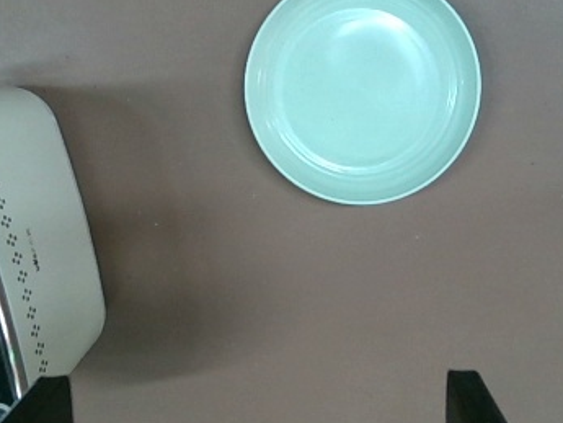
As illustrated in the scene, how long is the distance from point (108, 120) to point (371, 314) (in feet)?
0.976

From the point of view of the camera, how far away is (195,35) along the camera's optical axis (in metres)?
0.543

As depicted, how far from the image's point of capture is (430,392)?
2.008 feet

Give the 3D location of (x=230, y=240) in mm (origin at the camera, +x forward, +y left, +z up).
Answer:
(585, 46, -26)

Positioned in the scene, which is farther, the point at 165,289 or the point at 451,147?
the point at 165,289

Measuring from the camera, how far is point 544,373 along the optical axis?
23.72 inches

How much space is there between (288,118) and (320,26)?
0.273 feet

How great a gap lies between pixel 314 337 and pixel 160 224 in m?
0.176

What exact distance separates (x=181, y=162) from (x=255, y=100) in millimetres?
90

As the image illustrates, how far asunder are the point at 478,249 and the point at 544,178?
0.086 metres

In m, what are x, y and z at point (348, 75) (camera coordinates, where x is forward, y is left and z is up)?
(0.538, -0.058, 0.117)

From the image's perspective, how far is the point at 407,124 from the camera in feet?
1.785

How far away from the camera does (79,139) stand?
569mm

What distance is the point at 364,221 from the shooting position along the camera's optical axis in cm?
57.5

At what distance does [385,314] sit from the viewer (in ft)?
1.953

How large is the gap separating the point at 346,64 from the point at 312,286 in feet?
0.672

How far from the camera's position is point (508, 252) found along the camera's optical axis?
57.7 centimetres

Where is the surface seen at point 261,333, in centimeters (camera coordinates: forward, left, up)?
(60.5, 1.8, -11.3)

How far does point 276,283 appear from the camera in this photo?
0.593 m

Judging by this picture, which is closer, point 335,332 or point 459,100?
point 459,100

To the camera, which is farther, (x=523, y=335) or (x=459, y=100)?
(x=523, y=335)
